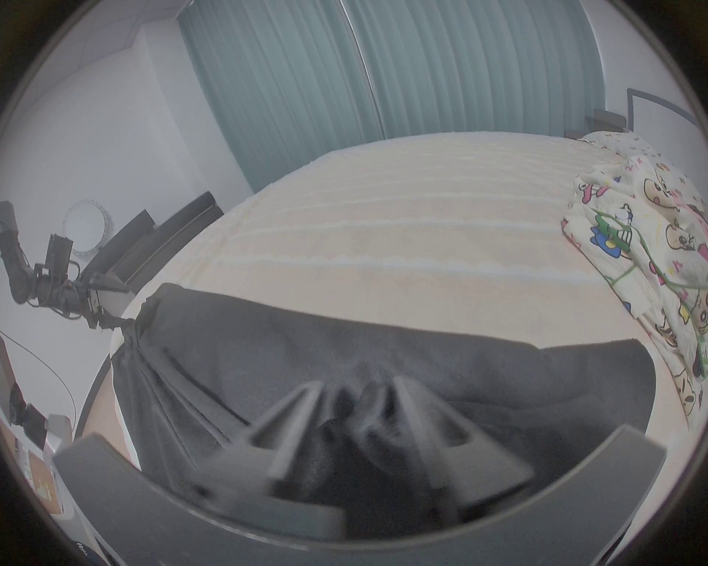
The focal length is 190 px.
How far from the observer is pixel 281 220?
34.1cm

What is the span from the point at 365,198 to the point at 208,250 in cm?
37.2

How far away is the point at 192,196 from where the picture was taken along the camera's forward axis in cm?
152.6

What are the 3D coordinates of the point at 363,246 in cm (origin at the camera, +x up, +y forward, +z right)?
(4.0, 20.5, 1.0)

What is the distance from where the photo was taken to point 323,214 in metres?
0.301

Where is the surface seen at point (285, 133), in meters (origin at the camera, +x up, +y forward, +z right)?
(1.396, 1.448, -0.639)

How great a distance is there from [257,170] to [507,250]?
245.8cm

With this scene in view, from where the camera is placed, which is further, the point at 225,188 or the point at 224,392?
the point at 225,188

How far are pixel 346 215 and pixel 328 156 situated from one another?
0.873 metres

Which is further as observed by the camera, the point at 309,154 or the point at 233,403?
the point at 309,154

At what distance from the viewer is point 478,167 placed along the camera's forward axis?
0.304m

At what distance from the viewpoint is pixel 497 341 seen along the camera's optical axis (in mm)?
88

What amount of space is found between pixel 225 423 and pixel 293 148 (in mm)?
2066

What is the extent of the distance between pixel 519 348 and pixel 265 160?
7.792ft

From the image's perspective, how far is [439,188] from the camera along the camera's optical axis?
265mm

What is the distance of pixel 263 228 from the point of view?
1.120 ft

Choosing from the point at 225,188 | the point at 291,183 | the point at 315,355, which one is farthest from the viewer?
the point at 225,188

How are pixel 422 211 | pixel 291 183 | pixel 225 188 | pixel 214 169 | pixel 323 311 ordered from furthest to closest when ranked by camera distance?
pixel 225 188 → pixel 214 169 → pixel 291 183 → pixel 422 211 → pixel 323 311

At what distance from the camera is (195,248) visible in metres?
0.444

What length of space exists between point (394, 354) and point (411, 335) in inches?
0.64

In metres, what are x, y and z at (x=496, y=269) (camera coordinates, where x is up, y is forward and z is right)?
(0.011, 0.135, 0.118)

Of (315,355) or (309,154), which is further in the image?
(309,154)

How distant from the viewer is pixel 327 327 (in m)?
0.131
